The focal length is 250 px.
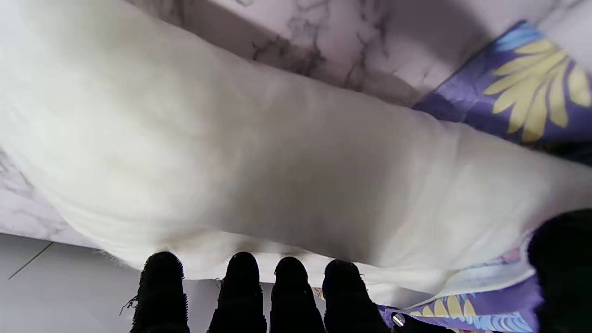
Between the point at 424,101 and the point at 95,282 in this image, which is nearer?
the point at 424,101

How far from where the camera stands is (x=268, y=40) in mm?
134

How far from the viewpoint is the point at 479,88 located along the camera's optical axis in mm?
156

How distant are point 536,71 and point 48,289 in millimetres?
656

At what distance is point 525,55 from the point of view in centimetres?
13.9

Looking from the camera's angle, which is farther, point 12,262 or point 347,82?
point 12,262

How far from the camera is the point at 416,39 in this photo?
0.440 ft

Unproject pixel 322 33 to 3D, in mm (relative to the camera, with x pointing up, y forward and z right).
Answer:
(71, 132, 17)

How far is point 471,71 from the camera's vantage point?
0.15m

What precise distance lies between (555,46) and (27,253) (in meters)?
0.69

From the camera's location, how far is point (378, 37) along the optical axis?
0.440 feet

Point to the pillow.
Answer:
[254,161]

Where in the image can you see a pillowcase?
(532, 92)

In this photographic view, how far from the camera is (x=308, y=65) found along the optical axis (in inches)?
5.78

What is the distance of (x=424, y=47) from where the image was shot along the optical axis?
0.453ft

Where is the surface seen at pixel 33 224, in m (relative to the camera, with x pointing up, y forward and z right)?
(-0.078, 0.351, -0.363)

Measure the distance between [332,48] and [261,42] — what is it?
39 mm

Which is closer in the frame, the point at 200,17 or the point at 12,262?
the point at 200,17

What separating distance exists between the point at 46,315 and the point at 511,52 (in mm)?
638
